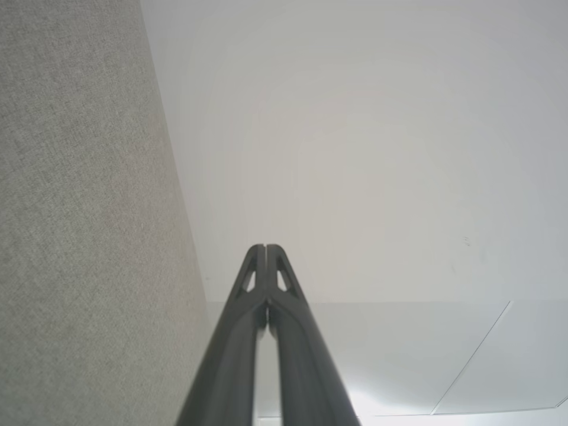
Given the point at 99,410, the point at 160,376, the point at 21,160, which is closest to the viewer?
the point at 21,160

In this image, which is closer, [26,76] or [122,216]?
[26,76]

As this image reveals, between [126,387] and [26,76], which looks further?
[126,387]

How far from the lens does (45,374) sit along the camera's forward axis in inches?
6.34

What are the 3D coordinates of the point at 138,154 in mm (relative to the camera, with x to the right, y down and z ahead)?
(-140, -56, 271)

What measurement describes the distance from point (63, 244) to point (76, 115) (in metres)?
0.087

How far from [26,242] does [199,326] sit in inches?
13.80

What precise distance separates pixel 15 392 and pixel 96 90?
0.655 ft

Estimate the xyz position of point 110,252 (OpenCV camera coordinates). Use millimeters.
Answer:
(-137, 32, 222)

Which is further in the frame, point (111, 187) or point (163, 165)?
point (163, 165)

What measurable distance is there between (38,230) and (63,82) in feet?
0.314

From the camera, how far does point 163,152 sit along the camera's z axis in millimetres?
337

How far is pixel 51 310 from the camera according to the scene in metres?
0.165

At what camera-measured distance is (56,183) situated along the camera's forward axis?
168 mm

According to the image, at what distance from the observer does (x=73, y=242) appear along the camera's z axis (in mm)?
183

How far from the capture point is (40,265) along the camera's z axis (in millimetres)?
158

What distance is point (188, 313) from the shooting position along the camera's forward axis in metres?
0.400

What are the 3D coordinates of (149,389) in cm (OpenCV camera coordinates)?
(-13.1, 17.3, 27.9)

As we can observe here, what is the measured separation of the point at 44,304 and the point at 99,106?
0.475ft

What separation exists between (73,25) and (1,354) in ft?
0.677

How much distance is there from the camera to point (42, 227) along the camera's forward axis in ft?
0.521

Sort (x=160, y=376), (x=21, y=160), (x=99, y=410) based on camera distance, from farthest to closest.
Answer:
(x=160, y=376) → (x=99, y=410) → (x=21, y=160)

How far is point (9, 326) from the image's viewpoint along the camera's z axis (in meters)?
0.139
